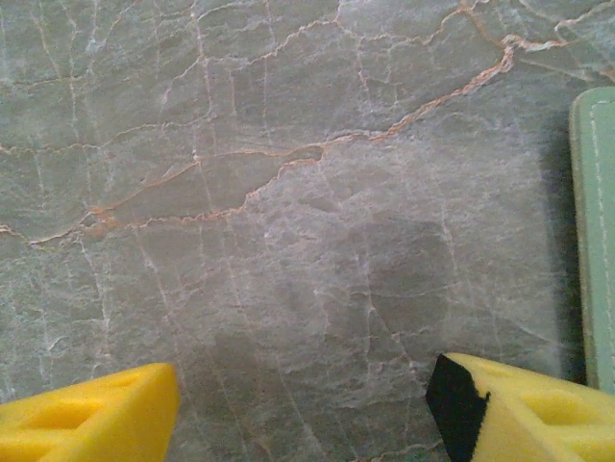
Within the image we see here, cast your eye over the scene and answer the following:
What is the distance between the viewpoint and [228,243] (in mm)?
107

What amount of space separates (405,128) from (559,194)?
0.040 m

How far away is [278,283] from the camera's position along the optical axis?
0.103m

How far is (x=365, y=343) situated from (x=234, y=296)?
0.123 feet

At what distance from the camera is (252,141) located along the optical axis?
0.107m

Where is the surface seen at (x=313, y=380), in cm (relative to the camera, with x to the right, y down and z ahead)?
(0.3, 3.9, 9.9)

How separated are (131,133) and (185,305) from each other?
0.056m

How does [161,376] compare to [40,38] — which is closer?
[161,376]

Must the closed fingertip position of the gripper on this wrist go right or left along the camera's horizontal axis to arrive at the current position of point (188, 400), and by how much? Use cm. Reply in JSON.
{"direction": "left", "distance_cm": 3.3}

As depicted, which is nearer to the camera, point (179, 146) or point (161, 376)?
point (161, 376)

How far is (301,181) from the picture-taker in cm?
10.4

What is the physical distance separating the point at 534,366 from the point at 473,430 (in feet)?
0.083

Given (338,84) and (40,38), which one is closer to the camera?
(338,84)

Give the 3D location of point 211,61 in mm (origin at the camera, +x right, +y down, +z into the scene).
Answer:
(-27, -51, 112)

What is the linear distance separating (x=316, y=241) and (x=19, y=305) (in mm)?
98

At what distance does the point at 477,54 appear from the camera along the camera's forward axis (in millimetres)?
97

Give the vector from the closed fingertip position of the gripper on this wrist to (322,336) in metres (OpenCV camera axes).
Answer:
(0.004, -0.007, 0.006)

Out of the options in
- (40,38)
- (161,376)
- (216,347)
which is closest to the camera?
(161,376)

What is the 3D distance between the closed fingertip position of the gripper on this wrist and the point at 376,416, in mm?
21

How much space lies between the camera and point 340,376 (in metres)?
0.098

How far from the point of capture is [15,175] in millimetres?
124

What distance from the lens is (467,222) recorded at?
94 millimetres

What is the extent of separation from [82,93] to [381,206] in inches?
4.00

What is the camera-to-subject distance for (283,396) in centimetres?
10.0

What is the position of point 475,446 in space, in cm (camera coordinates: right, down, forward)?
(3.5, 4.3, 7.5)

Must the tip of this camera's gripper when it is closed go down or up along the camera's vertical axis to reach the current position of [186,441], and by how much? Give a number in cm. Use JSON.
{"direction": "down", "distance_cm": 2.4}

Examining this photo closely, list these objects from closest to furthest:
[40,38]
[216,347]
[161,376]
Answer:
[161,376] < [216,347] < [40,38]
